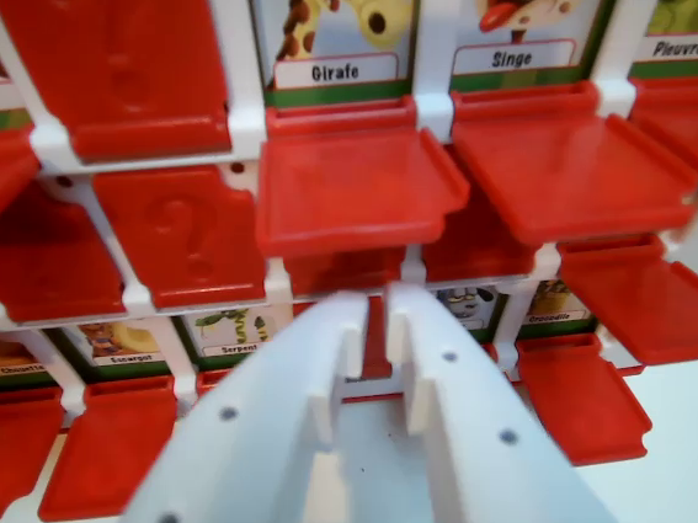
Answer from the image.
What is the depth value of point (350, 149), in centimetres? 6.7 centimetres
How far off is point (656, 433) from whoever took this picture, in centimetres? 15.4 centimetres
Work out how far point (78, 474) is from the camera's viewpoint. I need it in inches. 4.1 inches
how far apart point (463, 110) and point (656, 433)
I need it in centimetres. 14.8 centimetres
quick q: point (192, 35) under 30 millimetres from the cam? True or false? false
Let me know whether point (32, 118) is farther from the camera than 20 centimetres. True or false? false
